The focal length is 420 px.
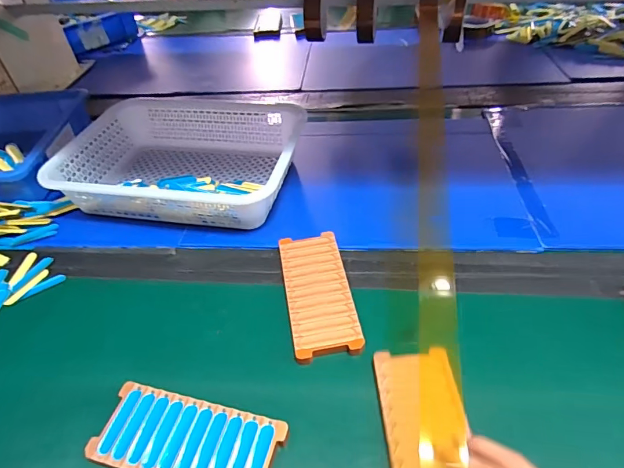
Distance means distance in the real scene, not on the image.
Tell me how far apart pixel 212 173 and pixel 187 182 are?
0.236 feet

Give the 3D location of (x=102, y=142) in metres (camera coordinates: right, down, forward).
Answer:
(-0.356, -0.156, 0.715)

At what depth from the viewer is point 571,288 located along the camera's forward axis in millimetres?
495

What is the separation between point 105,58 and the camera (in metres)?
1.17

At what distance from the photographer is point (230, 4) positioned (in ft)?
5.32

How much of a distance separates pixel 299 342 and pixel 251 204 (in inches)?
8.09

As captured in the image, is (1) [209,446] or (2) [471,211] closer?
(1) [209,446]

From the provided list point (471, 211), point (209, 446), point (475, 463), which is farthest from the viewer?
point (471, 211)

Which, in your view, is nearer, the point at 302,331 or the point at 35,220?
the point at 302,331

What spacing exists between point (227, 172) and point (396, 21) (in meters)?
1.01

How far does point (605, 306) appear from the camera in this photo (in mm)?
472

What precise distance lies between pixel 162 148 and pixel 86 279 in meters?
0.32

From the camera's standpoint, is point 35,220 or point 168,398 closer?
point 168,398

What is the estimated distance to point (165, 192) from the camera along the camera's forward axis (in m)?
0.60

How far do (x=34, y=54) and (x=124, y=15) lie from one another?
381mm

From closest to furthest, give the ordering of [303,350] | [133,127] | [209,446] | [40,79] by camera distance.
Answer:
[209,446], [303,350], [133,127], [40,79]

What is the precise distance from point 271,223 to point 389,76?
64.1 cm

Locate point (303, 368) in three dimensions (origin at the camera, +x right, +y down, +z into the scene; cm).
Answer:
(-0.8, 14.0, 44.1)

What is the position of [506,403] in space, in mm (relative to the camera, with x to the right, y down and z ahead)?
(196, 171, 425)

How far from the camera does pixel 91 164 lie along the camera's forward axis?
2.259ft

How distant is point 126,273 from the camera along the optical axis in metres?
0.56

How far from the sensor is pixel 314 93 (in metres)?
0.93

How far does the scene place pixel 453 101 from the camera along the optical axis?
0.85 meters
